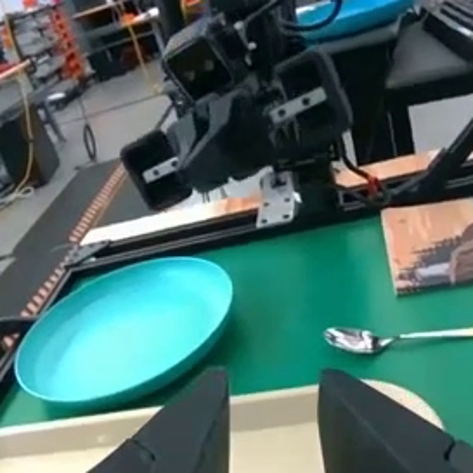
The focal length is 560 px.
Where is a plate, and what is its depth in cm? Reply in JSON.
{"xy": [118, 340], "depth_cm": 78.0}
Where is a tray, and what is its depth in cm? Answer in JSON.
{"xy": [9, 468], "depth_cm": 58.5}
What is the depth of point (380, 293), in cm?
72.3
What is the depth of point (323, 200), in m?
0.912
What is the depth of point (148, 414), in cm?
58.3
